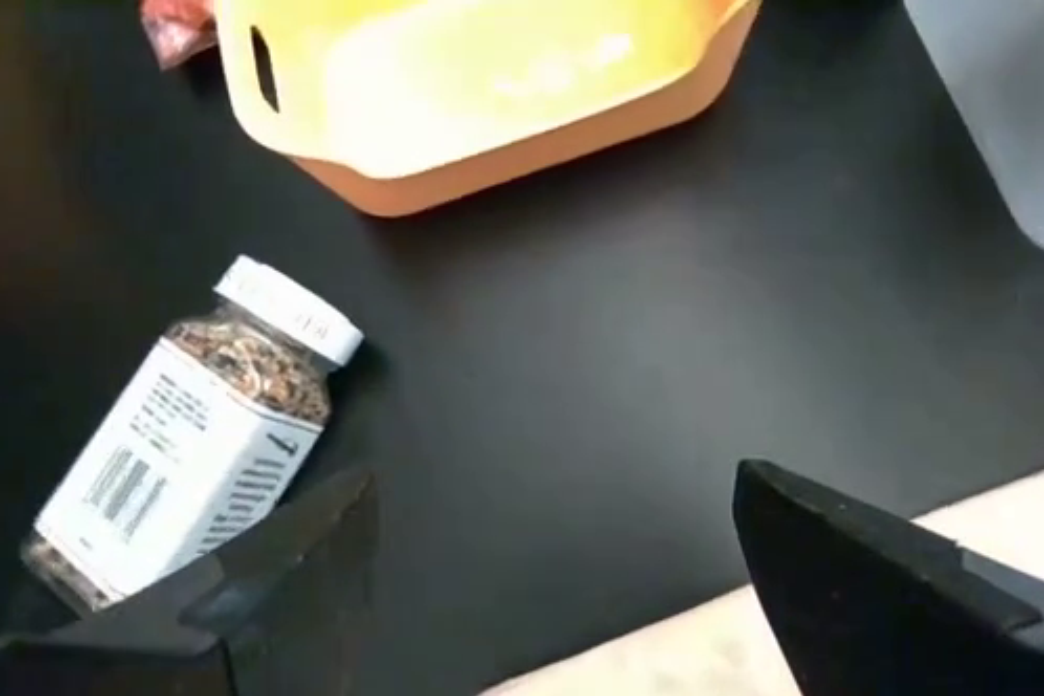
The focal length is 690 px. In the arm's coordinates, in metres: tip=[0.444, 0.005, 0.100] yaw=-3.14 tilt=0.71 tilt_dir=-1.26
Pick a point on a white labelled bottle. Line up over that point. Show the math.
White labelled bottle: at (193, 453)
Spot straight below the gripper: (615, 541)
Error right in the picture ≈ -0.108 m
Error up in the picture ≈ 0.021 m
Picture right, in the arm's axes = (cos(yaw), sin(yaw)) = (cos(-3.14), sin(-3.14)) = (-1.000, -0.002)
Picture up, in the arm's axes = (-sin(yaw), cos(yaw)) = (0.002, -1.000)
Move = error right · picture right + error up · picture up = -0.108 · (-1.000, -0.002) + 0.021 · (0.002, -1.000) = (0.108, -0.021) m
Target = tip + move = (0.444, 0.005) + (0.108, -0.021) = (0.552, -0.016) m
Distance to move = √(0.108² + (-0.021)²) = 0.110 m
Lined up already (within 0.02 m)? 0.110 ≥ 0.02, so no
